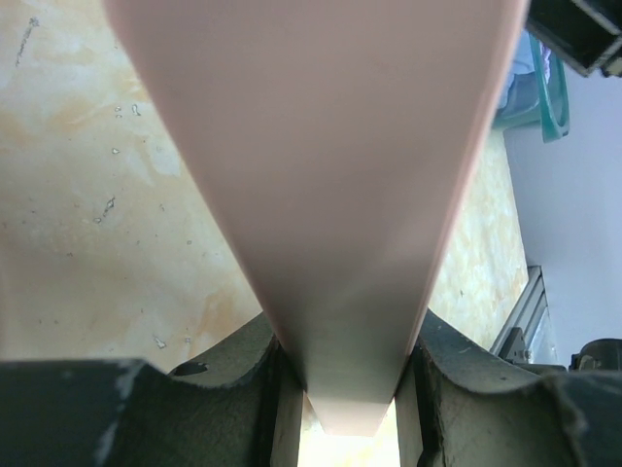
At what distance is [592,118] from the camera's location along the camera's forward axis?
600 millimetres

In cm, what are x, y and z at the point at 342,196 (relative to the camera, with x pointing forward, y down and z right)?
(5.1, -0.5, 0.4)

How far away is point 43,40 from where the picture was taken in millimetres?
144

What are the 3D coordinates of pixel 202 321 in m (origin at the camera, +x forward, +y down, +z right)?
(0.176, 0.036, -0.044)

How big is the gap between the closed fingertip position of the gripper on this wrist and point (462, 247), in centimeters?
29.9

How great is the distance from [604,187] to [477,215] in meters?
0.31

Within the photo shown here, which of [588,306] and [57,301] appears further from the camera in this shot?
[588,306]

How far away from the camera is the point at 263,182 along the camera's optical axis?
2.01 inches

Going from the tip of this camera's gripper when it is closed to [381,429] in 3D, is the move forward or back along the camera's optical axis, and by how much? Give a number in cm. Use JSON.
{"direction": "forward", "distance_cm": 11.6}

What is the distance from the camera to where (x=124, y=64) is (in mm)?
164

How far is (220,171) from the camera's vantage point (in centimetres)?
5.1

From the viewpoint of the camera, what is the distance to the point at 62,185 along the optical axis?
14.3 cm

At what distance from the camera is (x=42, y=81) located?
0.14 metres

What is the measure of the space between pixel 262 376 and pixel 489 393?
1.76 inches

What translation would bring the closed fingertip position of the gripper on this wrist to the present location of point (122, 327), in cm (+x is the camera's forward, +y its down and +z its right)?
(0.4, 1.3, -7.9)

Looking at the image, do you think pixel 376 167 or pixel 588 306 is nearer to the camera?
pixel 376 167

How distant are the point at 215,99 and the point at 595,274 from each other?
771 mm

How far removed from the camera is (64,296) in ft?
0.46

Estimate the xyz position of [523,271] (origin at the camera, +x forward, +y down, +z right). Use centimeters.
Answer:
(60.0, 5.7, 31.8)

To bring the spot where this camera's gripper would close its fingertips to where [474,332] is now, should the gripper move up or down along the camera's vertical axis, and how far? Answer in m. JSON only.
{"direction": "down", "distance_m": 0.081}

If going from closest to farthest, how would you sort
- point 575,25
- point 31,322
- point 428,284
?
point 428,284
point 31,322
point 575,25

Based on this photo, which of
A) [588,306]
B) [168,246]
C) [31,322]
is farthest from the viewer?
[588,306]

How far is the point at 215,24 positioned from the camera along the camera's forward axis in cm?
3.7

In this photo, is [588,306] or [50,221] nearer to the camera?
[50,221]

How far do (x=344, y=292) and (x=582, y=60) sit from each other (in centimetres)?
22.2

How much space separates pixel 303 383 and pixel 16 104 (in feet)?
0.40

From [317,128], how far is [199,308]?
0.15m
